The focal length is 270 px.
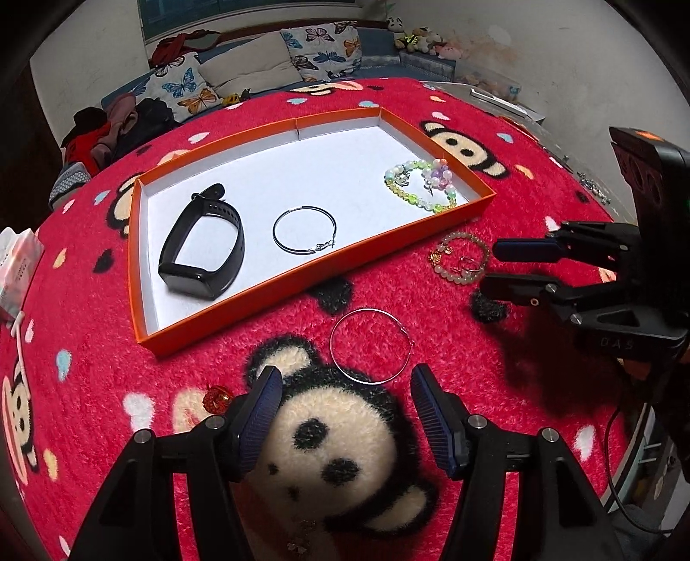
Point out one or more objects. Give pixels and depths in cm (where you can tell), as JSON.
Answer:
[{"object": "red worktop", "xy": [478, 381], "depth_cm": 15.1}, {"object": "silver hoop", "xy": [372, 346]}, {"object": "pastel bead bracelet", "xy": [421, 184]}, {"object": "black band", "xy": [201, 247]}, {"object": "orange tray", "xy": [302, 270], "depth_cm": 15.0}]

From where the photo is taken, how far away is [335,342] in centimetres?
16.1

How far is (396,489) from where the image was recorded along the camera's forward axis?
120mm

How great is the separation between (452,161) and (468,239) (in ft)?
0.30

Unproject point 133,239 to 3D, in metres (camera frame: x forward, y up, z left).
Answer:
(0.157, 0.048, 0.169)

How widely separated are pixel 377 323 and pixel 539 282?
106 mm

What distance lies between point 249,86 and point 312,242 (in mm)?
1630

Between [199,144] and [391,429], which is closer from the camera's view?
[391,429]

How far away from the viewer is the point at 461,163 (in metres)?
0.22

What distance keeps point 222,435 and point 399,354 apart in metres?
0.12

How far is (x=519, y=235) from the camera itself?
0.725ft

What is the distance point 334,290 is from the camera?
179 millimetres

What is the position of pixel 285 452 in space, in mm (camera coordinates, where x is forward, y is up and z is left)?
(128, -85, 33)

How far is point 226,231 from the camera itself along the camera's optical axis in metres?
0.20

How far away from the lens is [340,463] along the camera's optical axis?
0.13 m

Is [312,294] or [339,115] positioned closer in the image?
[312,294]

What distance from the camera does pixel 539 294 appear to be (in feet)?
0.40

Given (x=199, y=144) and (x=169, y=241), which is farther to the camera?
(x=199, y=144)
